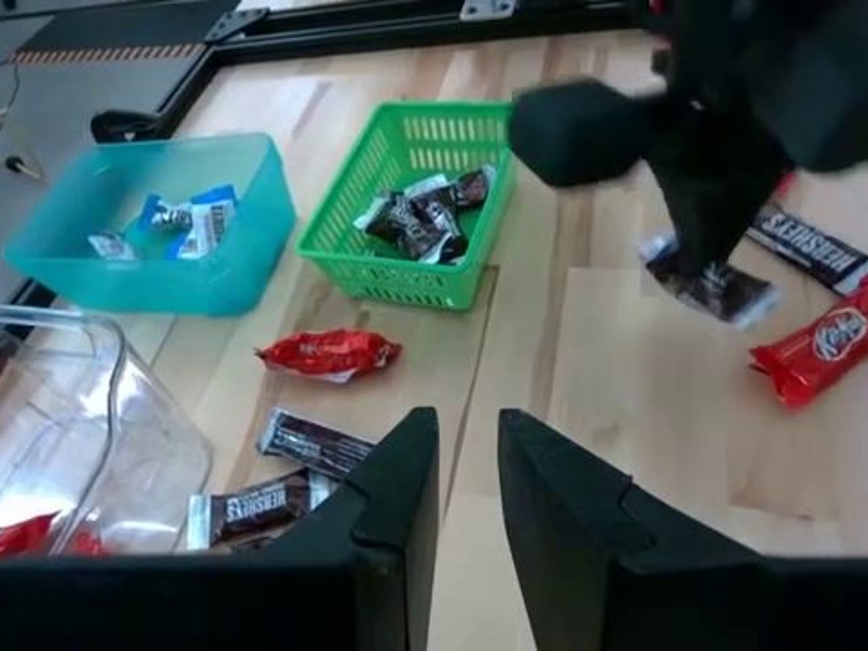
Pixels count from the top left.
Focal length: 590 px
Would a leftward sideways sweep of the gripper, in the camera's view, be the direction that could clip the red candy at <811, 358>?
No.
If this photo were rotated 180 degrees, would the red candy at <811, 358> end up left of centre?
Yes.
